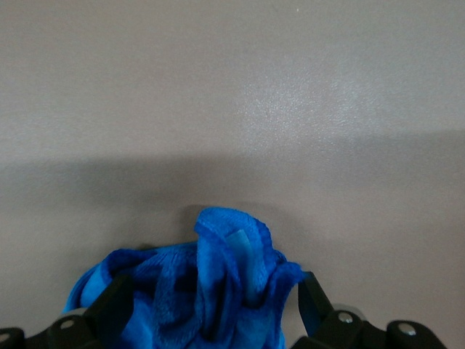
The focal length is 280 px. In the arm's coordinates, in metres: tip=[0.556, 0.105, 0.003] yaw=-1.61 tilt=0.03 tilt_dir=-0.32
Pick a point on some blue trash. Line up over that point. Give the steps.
Blue trash: pixel (193, 294)
Where the gripper would land: (215, 278)
Gap right in the image ≈ -0.010 m
Gap up in the image ≈ 0.002 m
Image right, in the arm's axes = (cos(yaw), sin(yaw)) = (cos(-1.61), sin(-1.61)) = (-0.039, -0.999)
Image up, in the arm's axes = (-sin(yaw), cos(yaw)) = (0.999, -0.039)
Move = gap right × image right + gap up × image up = -0.010 × (-0.039, -0.999) + 0.002 × (0.999, -0.039) = (0.002, 0.010) m
New position = tip + move = (0.556, 0.105) + (0.002, 0.010) = (0.558, 0.115) m
Distance to move = √(0.002² + 0.010²) = 0.010 m
Already lined up (within 0.02 m)? 0.010 < 0.02, so yes
